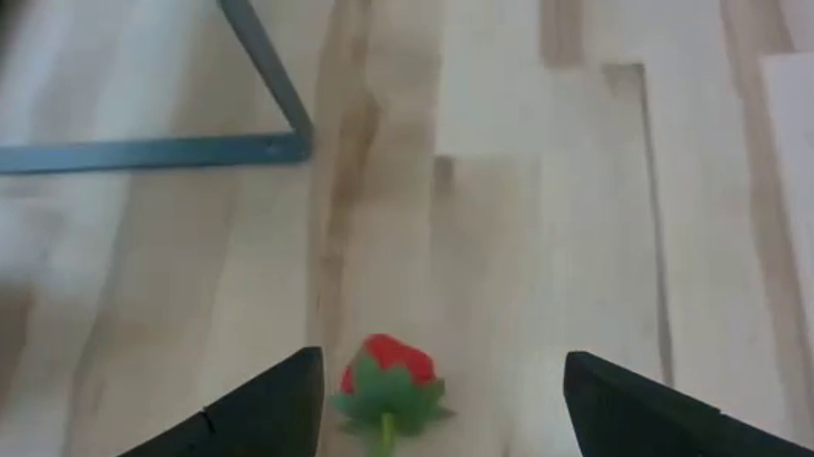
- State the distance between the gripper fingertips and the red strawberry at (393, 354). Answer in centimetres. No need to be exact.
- 5 centimeters.
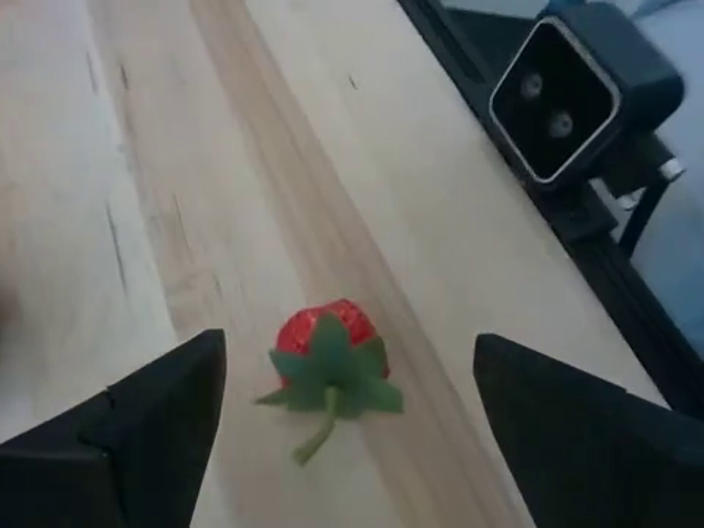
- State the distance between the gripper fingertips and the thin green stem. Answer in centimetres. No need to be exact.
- 5 centimeters.
